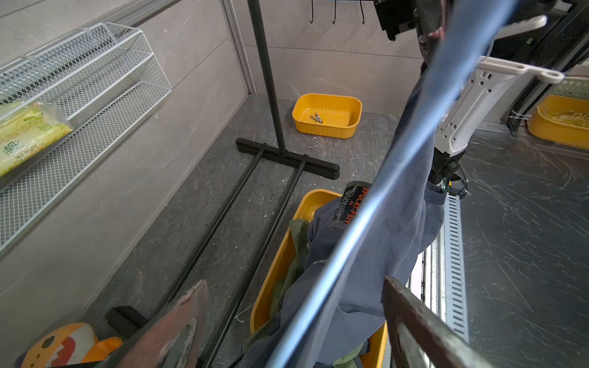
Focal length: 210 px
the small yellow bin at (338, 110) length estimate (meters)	0.257
